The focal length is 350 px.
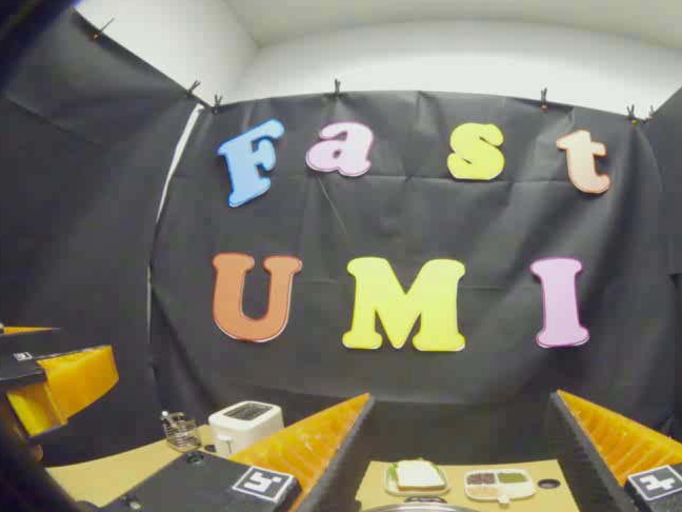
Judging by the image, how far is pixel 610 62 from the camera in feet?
4.827

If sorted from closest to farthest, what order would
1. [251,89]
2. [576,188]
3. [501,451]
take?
[501,451]
[576,188]
[251,89]

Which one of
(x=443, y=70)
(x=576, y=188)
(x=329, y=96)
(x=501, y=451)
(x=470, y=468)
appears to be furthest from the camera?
(x=443, y=70)

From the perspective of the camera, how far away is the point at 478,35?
6.090ft

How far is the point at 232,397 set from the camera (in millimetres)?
991

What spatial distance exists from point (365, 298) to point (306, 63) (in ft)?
6.968

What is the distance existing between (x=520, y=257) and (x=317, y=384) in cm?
77.5

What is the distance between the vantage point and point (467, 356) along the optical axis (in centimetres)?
89.7

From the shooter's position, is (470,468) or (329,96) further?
(329,96)

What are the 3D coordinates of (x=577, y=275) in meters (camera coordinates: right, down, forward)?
(0.706, 0.065, 0.838)

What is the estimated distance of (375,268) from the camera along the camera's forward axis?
104.9 cm

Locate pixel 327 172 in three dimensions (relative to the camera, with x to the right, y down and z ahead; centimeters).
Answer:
(-6.0, -33.0, 117.0)

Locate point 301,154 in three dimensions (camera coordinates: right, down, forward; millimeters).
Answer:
(-167, -416, 1203)

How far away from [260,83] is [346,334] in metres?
2.232

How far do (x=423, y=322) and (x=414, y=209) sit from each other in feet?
1.360

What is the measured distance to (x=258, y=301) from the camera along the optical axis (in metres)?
1.063

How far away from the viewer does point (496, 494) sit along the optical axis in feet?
1.668

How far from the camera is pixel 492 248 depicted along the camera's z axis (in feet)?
3.176

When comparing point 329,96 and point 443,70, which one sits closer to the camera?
point 329,96

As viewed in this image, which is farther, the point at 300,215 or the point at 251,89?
the point at 251,89

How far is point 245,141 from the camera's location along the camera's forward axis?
4.094 feet

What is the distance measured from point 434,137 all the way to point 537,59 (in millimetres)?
1469

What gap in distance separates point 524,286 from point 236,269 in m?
0.926
